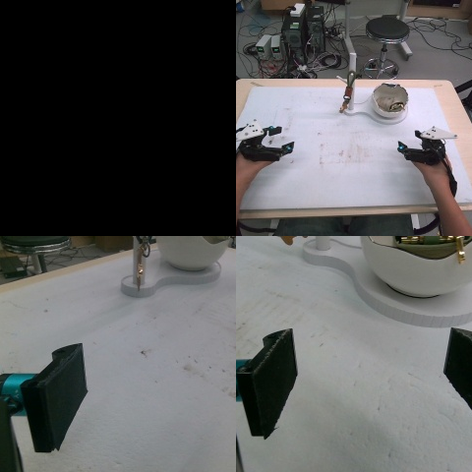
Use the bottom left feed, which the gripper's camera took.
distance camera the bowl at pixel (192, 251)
0.345 meters
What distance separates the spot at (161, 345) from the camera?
0.246 meters
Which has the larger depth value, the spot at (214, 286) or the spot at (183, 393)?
the spot at (214, 286)
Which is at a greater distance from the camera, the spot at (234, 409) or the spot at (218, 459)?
the spot at (234, 409)
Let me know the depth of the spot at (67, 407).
0.090 meters
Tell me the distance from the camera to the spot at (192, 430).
0.165 meters
